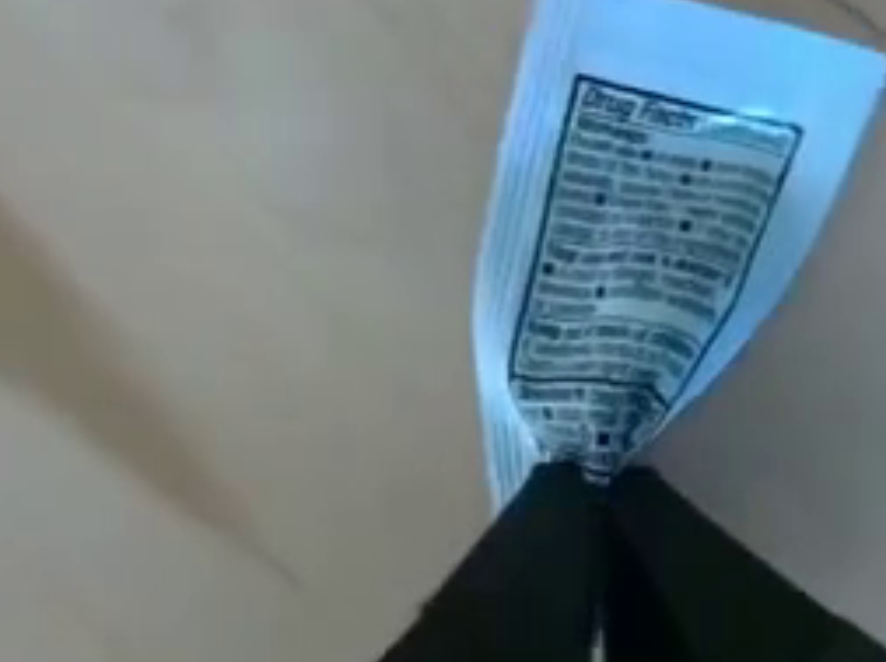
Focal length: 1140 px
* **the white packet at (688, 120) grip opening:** 2.4 centimetres.
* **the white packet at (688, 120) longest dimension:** 3.9 centimetres.
